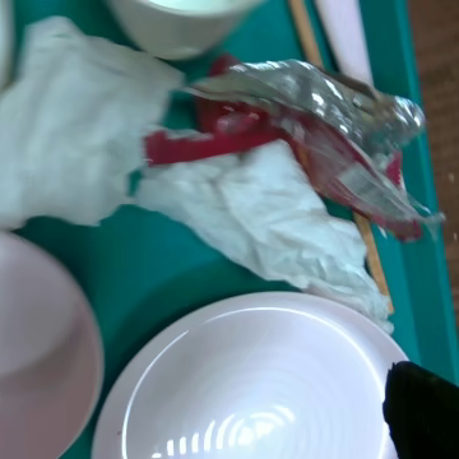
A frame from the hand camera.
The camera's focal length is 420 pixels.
> Would the centre of the photo get closer to the teal tray located at [151, 273] if the teal tray located at [151, 273] were nudged slightly leftward?
no
> If a printed copy of the photo were rotated by 180 degrees twice, where would the teal tray located at [151, 273] be, left or right?
left
